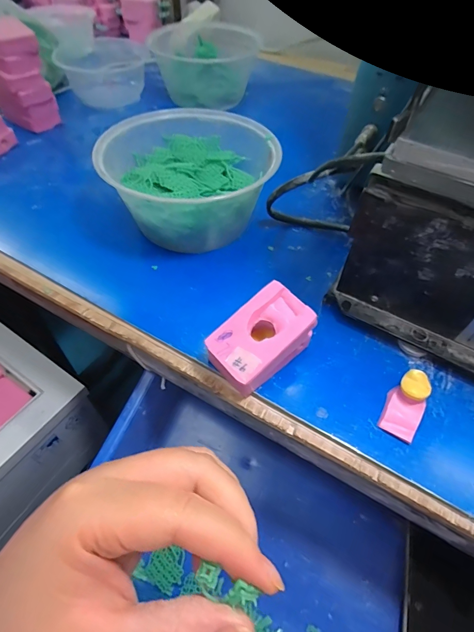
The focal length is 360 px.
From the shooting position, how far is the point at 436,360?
0.940ft

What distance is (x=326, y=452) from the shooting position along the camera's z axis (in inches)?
9.64

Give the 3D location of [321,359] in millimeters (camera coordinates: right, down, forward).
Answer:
(66, 34, 285)

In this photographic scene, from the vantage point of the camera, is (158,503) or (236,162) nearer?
(158,503)

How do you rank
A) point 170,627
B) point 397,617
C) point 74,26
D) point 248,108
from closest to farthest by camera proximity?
point 170,627 → point 397,617 → point 248,108 → point 74,26

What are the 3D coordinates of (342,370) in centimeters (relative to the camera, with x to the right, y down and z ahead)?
(8.1, 4.2, 28.0)

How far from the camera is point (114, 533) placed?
0.395 ft

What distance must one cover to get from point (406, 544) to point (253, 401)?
205 mm

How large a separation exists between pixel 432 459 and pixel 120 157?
369mm

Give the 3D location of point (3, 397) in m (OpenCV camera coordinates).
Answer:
(-0.289, 0.101, 0.449)

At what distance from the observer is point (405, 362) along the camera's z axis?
28.5cm

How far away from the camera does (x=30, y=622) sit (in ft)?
0.374

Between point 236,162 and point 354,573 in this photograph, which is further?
point 236,162

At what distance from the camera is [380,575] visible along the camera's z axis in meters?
0.315

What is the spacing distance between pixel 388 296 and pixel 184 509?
225 millimetres

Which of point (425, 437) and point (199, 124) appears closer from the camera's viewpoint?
point (425, 437)

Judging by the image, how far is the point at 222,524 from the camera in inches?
5.04

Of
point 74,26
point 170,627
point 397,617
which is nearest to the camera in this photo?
point 170,627

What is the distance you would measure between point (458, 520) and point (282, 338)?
0.501 ft

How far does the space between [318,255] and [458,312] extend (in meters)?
0.139

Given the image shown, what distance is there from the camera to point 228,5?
0.735m

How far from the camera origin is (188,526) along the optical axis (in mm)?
125

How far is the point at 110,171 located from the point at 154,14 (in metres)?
0.605
